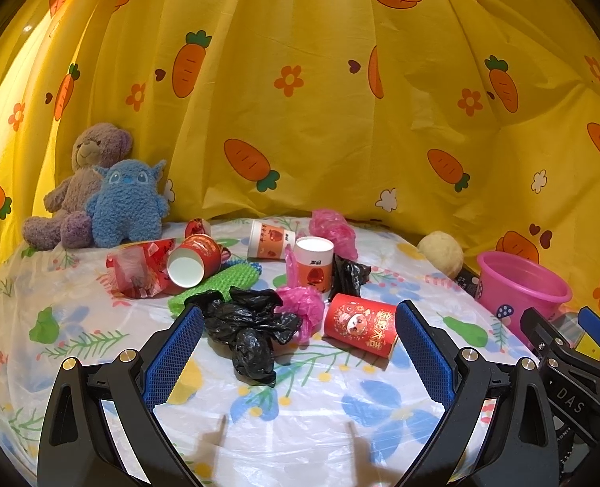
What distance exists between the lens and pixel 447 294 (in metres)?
0.378

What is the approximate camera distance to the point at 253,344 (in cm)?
19.8

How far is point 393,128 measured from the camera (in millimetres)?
517

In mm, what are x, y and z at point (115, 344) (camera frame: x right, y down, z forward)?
(-211, 117, 200)

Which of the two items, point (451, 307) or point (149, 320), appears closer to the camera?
point (149, 320)

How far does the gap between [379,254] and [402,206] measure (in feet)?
0.565

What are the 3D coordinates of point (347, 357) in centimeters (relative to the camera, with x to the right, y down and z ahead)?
(5.3, 12.8, 24.6)

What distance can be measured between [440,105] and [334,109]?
0.341 metres

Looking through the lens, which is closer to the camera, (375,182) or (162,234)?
(162,234)

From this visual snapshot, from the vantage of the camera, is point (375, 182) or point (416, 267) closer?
point (416, 267)

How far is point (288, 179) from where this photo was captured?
583 mm

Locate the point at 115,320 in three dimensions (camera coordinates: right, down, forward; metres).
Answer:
(-0.236, 0.100, 0.232)

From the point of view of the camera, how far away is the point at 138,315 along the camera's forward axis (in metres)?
0.255

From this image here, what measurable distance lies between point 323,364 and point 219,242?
337mm

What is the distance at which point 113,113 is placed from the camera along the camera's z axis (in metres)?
0.453

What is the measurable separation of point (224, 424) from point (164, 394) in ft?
0.436

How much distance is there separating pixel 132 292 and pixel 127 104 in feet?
1.819

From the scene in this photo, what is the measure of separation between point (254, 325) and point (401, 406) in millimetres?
168

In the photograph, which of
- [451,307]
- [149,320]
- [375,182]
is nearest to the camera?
[149,320]

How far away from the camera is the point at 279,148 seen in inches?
21.86

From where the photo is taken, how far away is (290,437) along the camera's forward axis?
0.153 meters

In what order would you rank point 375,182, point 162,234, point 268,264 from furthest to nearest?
point 375,182 → point 162,234 → point 268,264

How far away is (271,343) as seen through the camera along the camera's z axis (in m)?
0.227
